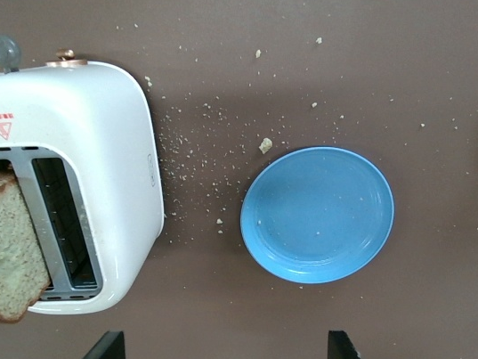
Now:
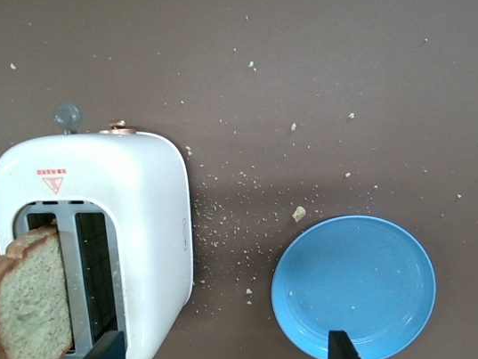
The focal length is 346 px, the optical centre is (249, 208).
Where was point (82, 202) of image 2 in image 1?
[36, 148]
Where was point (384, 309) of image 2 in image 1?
[347, 233]
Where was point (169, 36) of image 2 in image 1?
out of view
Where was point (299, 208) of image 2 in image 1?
[266, 139]
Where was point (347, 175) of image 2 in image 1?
[314, 105]
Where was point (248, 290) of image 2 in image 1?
[219, 220]
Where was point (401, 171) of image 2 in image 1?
[368, 100]
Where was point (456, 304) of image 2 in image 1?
[411, 226]
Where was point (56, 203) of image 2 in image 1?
[9, 149]
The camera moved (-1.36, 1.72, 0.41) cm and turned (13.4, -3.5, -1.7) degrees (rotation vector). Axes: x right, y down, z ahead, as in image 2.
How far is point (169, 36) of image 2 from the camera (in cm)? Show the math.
In image 1: out of view, so can't triangulate
Depth by eye ≈ 39.3 cm
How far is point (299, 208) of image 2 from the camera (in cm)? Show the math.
In image 1: (266, 139)
Lens distortion: small
With the camera's turn undone = (266, 139) rotated by (-13.4, 3.5, 1.7) degrees = (288, 222)
Parallax in y = 222 − 208 = 14 px
Pixels from centre = 222 − 208 = 14 px
Depth = (focal length × move down − pixels from centre × move ahead) ÷ parallax = (346 × 1.72 − 14 × 0.41) ÷ 14 = (595.12 − 5.74) ÷ 14 = 589.38 ÷ 14 = 42.1 cm
